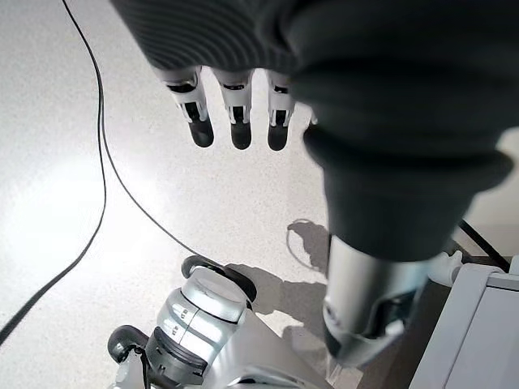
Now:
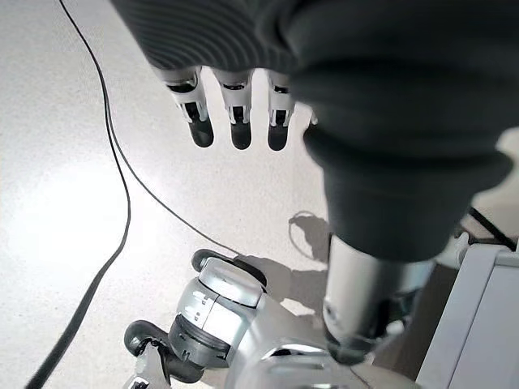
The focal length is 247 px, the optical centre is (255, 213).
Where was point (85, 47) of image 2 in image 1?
[86, 49]
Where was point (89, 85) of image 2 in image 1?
[89, 87]
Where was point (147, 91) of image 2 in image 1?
[146, 96]
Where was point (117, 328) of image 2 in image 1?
[101, 333]
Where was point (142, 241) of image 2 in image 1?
[132, 245]
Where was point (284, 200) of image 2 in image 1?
[278, 209]
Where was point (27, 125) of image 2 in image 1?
[24, 124]
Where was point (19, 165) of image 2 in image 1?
[13, 164]
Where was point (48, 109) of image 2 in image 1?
[46, 109]
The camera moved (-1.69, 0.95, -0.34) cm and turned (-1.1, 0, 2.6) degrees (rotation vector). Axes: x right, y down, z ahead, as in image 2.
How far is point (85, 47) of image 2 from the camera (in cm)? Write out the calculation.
In image 1: (86, 49)
Lens distortion: small
Without the rotation = (86, 49) rotated by (1.1, 0, -2.6) degrees = (76, 50)
Disparity in x = 76 - 85 = -9 px, too small to triangulate
Depth by eye ≈ 61.9 cm
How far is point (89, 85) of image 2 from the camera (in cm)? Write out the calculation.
In image 1: (89, 87)
Lens distortion: small
Without the rotation = (89, 87) rotated by (1.1, 0, -2.6) degrees = (82, 89)
Disparity in x = 82 - 89 = -7 px, too small to triangulate
Depth by eye ≈ 60.7 cm
